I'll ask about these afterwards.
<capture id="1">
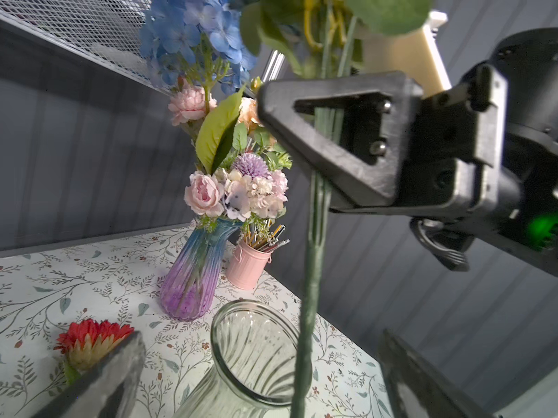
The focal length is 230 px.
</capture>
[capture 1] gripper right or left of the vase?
right

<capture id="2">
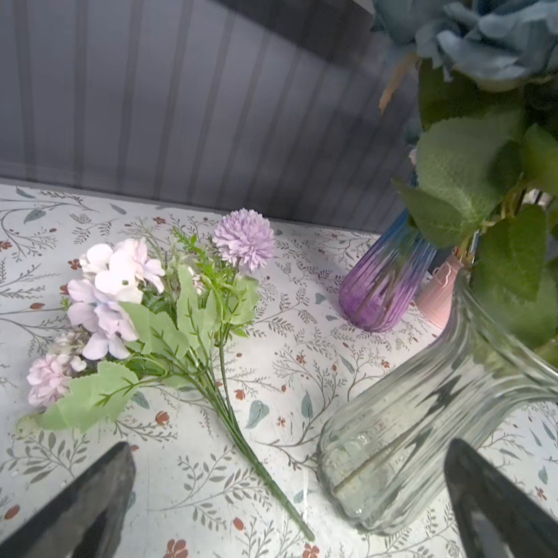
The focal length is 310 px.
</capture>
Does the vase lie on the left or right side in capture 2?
right

